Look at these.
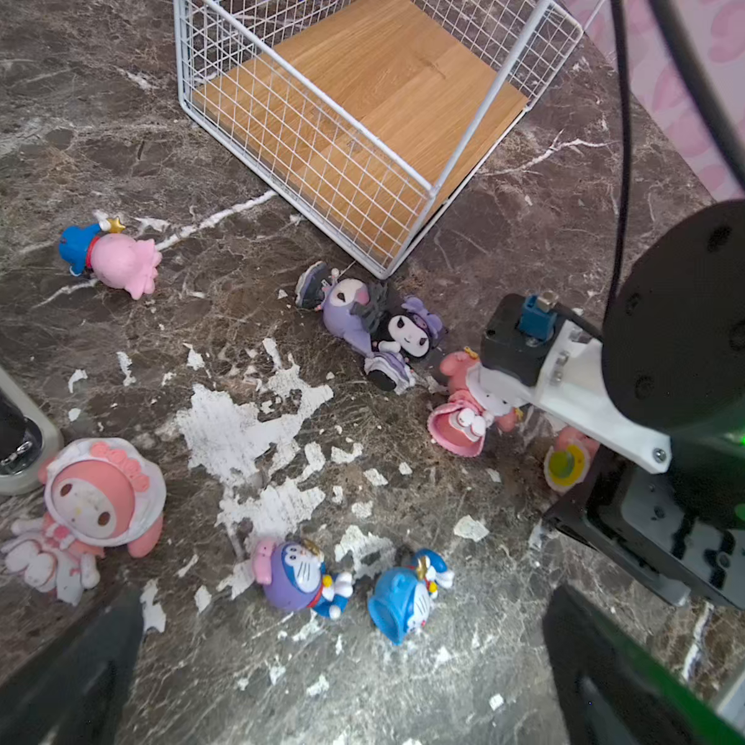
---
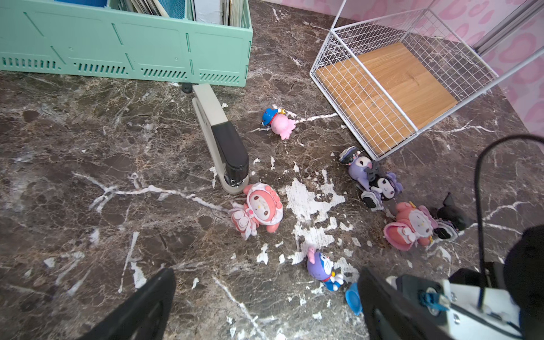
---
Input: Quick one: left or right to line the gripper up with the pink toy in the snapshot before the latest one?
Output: left
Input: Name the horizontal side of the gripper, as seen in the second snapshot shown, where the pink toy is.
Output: right
